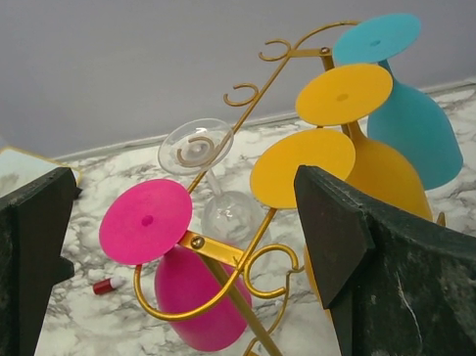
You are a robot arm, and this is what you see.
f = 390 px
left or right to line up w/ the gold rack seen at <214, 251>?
Right
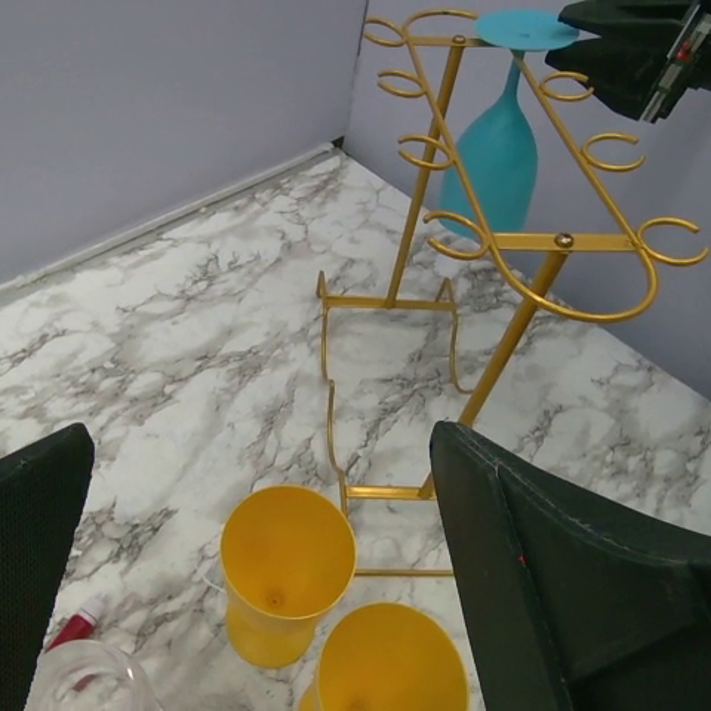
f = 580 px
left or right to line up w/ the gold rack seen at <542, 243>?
Right
